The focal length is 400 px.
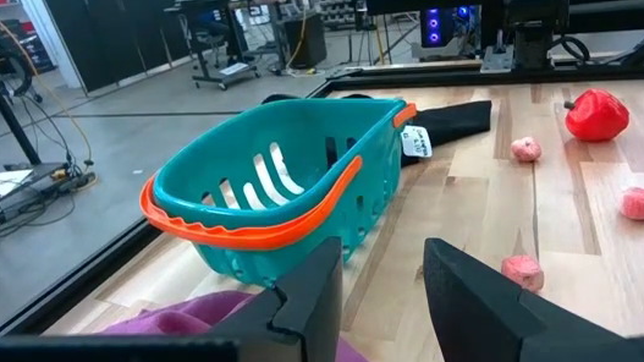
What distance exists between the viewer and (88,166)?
322.0 cm

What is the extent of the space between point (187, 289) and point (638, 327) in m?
0.33

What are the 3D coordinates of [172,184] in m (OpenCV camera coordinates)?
(-0.115, 0.002, 0.315)

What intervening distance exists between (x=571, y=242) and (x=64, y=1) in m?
5.66

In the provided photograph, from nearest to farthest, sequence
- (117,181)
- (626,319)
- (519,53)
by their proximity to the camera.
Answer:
(626,319), (519,53), (117,181)

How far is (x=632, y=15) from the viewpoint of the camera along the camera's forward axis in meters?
0.83

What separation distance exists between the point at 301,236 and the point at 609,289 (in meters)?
0.21

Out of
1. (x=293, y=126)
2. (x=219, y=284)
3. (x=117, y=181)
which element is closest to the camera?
(x=219, y=284)

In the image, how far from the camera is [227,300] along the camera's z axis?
0.29 meters

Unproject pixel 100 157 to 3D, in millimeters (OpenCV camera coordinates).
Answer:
(-1844, -199, 3419)

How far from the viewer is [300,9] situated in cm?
465.5

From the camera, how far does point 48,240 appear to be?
243.0 centimetres

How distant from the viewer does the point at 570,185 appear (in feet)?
1.22

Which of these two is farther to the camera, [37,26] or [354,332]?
[37,26]

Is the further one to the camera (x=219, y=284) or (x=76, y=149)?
(x=76, y=149)

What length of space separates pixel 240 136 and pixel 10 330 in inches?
9.51

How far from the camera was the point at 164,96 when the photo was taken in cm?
467.5

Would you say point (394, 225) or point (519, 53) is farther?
point (519, 53)

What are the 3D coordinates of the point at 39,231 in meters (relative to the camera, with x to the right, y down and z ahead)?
(-1.741, 0.314, 2.541)

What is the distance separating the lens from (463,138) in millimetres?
502

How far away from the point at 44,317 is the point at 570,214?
45.8cm

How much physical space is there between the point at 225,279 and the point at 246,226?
0.13m

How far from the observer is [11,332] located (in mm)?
320
